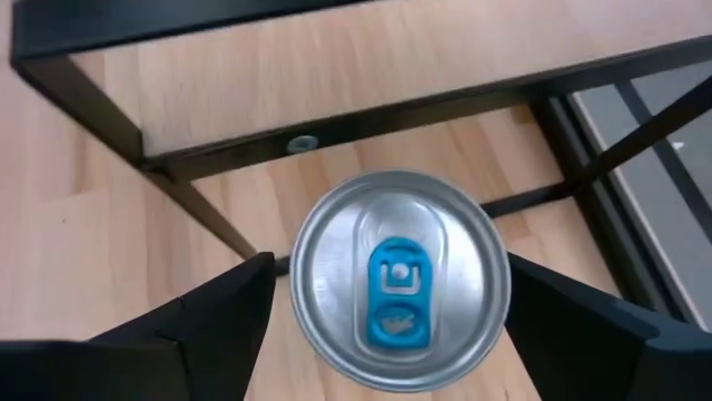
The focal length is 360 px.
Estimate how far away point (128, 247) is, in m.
0.217
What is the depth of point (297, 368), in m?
0.198
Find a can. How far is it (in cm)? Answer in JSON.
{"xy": [398, 265], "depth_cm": 8.4}
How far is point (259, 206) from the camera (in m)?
0.230
